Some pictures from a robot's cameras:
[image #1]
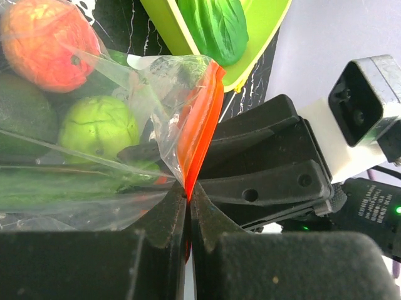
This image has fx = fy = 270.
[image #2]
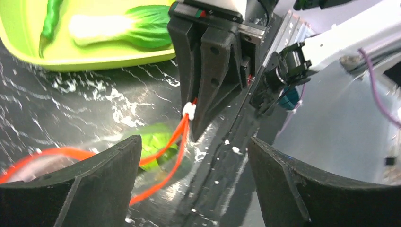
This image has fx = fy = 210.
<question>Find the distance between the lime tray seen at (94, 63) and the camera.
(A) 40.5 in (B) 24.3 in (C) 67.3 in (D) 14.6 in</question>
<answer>(D) 14.6 in</answer>
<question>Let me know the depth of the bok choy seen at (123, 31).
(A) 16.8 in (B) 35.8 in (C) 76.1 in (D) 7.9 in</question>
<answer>(A) 16.8 in</answer>
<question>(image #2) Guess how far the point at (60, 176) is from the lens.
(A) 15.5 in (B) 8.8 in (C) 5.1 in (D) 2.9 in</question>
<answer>(D) 2.9 in</answer>
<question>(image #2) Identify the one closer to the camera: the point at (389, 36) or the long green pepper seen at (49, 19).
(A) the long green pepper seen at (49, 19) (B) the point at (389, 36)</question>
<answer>(B) the point at (389, 36)</answer>
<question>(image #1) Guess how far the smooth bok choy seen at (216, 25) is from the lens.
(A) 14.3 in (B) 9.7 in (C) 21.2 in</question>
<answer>(A) 14.3 in</answer>
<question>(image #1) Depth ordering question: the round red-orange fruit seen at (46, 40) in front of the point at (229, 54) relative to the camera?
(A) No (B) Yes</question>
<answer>(B) Yes</answer>
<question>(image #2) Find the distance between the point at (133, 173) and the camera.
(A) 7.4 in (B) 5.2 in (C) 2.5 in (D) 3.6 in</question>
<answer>(B) 5.2 in</answer>
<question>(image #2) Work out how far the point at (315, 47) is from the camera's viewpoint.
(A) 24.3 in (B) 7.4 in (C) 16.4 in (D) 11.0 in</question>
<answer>(C) 16.4 in</answer>
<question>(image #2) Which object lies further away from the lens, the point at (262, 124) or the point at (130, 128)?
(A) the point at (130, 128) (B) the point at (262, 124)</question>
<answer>(B) the point at (262, 124)</answer>
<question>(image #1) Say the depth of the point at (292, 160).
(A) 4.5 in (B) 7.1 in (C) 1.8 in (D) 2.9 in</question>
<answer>(B) 7.1 in</answer>
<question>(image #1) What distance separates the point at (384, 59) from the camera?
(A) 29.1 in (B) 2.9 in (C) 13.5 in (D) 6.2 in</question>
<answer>(D) 6.2 in</answer>
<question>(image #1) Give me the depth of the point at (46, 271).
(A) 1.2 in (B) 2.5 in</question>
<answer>(A) 1.2 in</answer>
